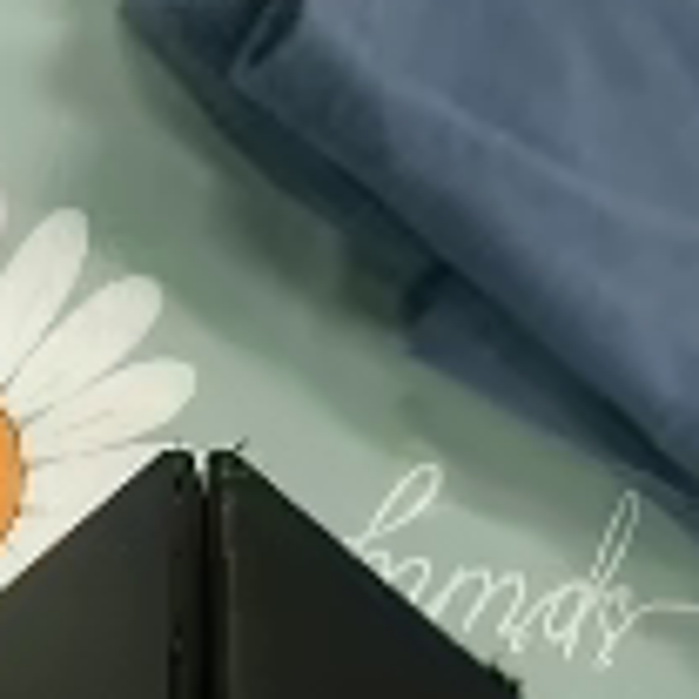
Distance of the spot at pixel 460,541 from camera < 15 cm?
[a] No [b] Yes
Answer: a
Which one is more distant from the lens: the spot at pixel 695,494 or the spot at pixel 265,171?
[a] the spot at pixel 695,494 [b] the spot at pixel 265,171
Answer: a
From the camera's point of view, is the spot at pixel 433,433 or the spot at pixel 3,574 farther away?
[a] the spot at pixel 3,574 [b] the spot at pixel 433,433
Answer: b
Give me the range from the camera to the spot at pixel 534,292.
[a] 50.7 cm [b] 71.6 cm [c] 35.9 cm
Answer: c
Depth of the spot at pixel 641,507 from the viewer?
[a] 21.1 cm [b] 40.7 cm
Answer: b
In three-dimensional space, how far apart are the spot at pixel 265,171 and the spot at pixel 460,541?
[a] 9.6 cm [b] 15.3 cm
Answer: a
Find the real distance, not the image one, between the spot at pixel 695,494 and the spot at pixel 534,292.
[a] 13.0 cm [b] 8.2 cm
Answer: b
